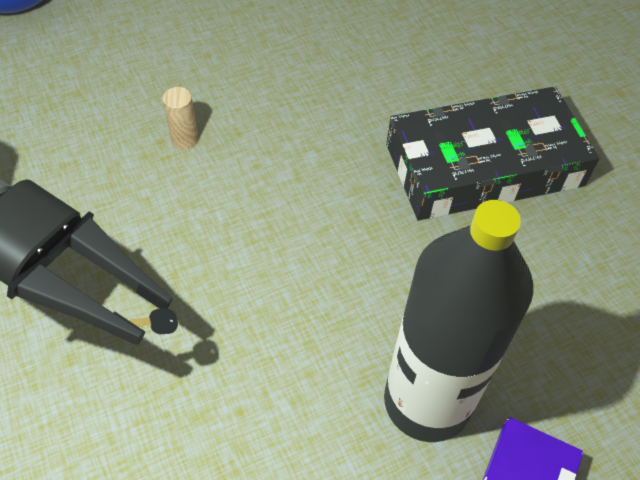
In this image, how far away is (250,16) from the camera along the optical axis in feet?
3.497

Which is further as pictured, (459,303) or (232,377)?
(232,377)

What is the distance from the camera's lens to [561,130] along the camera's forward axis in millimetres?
891

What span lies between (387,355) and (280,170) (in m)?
0.268

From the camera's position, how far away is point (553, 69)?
3.360 ft

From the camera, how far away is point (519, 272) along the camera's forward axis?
0.531 meters

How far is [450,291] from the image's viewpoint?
53.3 cm

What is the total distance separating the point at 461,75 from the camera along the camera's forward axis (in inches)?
39.87

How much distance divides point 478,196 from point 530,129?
0.348 ft

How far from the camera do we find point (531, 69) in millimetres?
1023

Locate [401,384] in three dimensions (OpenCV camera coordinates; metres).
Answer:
(0.072, 0.128, 0.671)

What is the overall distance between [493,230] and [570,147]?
43.5 centimetres

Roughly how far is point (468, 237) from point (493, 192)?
37.2 cm

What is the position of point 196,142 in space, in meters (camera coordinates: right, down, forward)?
(-0.151, -0.119, 0.930)

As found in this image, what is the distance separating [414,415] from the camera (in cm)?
69.1

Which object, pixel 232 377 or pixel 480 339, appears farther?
pixel 232 377

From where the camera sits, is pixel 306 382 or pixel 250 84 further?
pixel 250 84
